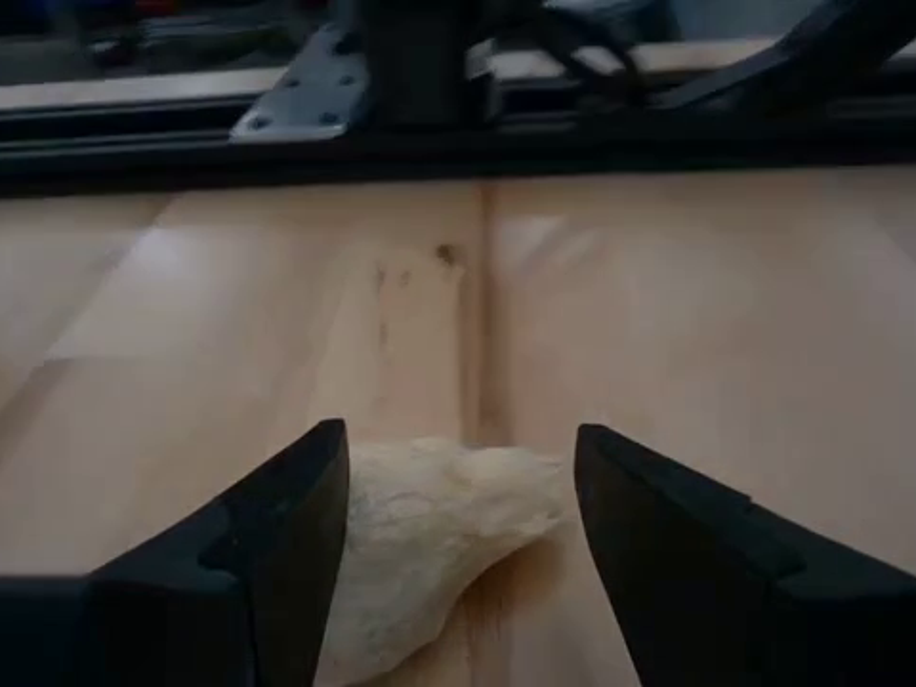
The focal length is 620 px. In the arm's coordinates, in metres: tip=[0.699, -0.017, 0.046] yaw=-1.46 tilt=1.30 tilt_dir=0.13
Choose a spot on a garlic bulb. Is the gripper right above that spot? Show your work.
Garlic bulb: pixel (420, 535)
Where the gripper would land: (474, 504)
Error right in the picture ≈ -0.010 m
Error up in the picture ≈ -0.007 m
Picture right, in the arm's axes = (cos(yaw), sin(yaw)) = (cos(-1.46), sin(-1.46)) = (0.111, -0.994)
Picture up, in the arm's axes = (-sin(yaw), cos(yaw)) = (0.994, 0.111)
Move = error right × picture right + error up × picture up = -0.010 × (0.111, -0.994) + (-0.007) × (0.994, 0.111) = (-0.008, 0.009) m
Target = tip + move = (0.699, -0.017) + (-0.008, 0.009) = (0.691, -0.008) m
Distance to move = √((-0.008)² + 0.009²) = 0.012 m
Lined up (within 0.02 m)? 0.012 < 0.02, so yes
